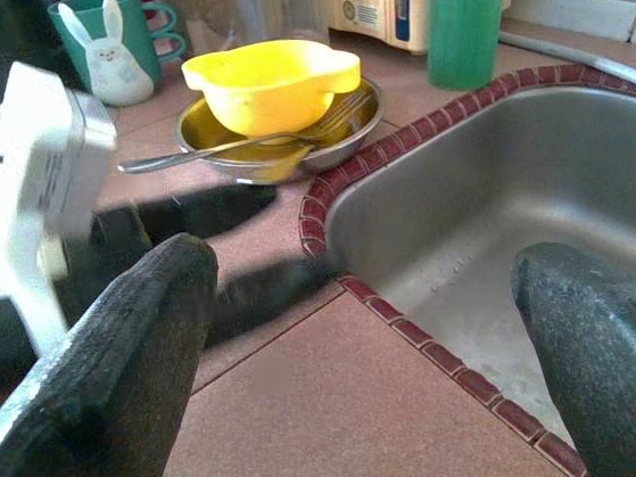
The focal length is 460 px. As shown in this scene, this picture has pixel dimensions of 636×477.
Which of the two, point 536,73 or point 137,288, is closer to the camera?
point 137,288

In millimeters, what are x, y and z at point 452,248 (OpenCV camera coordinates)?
(130, 10, 440)

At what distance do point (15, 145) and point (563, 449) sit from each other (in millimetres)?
217

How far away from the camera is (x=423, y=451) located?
17.5 centimetres

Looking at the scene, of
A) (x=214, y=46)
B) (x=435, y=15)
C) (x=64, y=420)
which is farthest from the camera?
(x=214, y=46)

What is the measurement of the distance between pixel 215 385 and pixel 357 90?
0.24 metres

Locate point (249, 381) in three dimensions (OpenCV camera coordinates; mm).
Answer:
(-31, 64, 207)

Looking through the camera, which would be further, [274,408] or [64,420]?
[274,408]

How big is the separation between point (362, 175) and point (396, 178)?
0.04 meters

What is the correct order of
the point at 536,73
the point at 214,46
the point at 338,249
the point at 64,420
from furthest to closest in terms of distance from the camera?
1. the point at 214,46
2. the point at 536,73
3. the point at 338,249
4. the point at 64,420

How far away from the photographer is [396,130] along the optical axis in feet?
1.17

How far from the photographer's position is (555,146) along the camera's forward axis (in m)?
0.42

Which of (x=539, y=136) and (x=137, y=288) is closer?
(x=137, y=288)

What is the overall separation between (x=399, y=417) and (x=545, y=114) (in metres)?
0.34

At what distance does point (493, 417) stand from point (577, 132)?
0.32 meters

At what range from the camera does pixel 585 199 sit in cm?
43.5

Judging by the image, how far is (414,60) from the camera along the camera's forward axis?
44.1 centimetres

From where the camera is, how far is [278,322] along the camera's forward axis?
0.754ft

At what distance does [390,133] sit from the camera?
1.159 ft

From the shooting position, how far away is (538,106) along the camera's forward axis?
1.321ft

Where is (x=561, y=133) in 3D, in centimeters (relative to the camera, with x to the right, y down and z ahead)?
(22.3, -9.6, 41.0)

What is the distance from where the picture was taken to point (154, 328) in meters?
0.07

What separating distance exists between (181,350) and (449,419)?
0.453ft
